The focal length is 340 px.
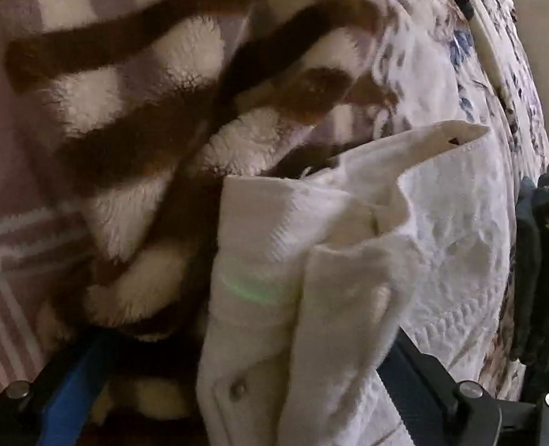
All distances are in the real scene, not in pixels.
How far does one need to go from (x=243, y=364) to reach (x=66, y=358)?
0.05 meters

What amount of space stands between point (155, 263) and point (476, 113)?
0.37m

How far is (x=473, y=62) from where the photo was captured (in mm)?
347

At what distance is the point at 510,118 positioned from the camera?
0.44 metres

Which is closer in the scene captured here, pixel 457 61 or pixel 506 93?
pixel 457 61

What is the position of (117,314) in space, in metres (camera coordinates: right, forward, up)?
(-0.044, 0.085, -0.026)

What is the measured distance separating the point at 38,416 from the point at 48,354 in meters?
0.04

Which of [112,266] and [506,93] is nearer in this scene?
[112,266]

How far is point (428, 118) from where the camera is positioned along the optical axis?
0.670ft

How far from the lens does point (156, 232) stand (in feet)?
0.29

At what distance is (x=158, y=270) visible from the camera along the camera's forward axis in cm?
8.7

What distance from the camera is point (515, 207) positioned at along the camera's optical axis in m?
0.45

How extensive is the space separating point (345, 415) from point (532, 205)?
55.8cm

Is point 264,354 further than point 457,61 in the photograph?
No

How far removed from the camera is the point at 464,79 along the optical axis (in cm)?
30.6

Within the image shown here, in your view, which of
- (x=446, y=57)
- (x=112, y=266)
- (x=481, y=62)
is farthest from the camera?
(x=481, y=62)

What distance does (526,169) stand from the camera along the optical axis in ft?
1.71

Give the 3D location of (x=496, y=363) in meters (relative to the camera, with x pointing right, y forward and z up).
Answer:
(0.339, 0.391, -0.208)

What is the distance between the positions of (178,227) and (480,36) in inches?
21.41

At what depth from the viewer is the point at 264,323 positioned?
0.09 m

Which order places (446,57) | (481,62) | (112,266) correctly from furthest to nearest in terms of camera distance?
(481,62)
(446,57)
(112,266)

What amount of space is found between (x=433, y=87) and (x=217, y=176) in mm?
204

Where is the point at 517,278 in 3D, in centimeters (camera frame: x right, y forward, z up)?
(41.0, 44.8, -9.2)
